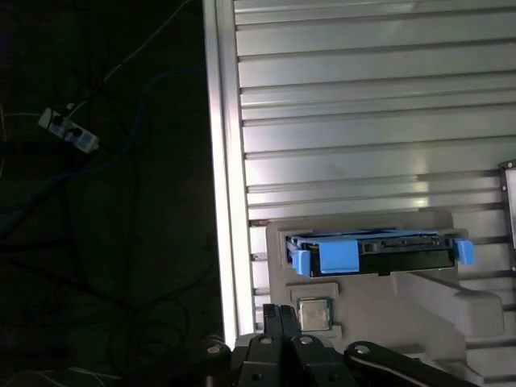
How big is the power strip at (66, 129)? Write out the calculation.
Physical span ≈ 23.0 cm
Edge pixels: (42, 115), (97, 148)
Apparent span = √((97 - 42)² + (148 - 115)²) = 64 px
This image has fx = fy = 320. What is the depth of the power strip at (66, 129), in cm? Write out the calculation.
Depth = focal length · physical span / apparent span = 320 · 23.0 / 64 = 115.0 cm
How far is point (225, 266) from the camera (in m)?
0.369
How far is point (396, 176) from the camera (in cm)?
37.5
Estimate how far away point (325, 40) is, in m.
0.382
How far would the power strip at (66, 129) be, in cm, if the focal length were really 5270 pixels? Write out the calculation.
Depth = focal length · physical span / apparent span = 5270 · 23.0 / 64 = 1893.9 cm
